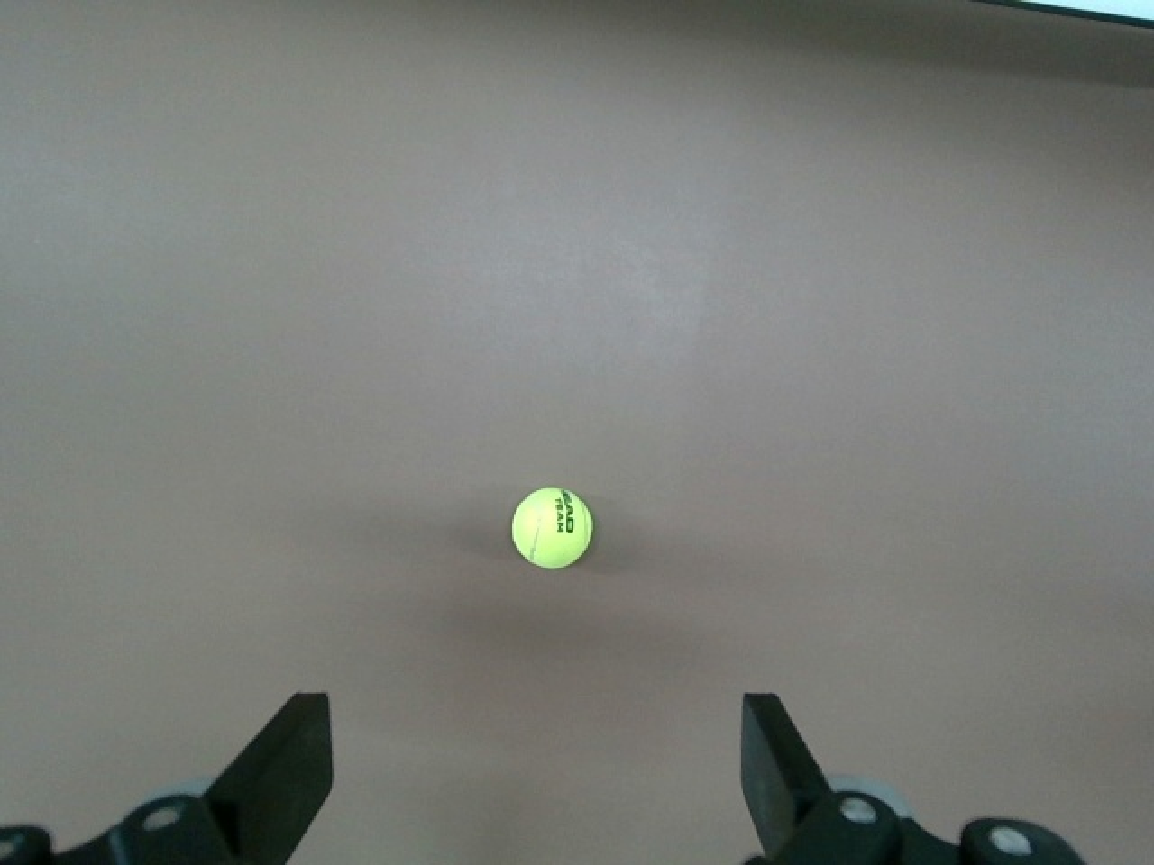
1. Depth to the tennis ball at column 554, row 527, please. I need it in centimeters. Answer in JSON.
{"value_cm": 55.2}
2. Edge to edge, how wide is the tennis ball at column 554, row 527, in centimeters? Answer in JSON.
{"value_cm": 6.7}
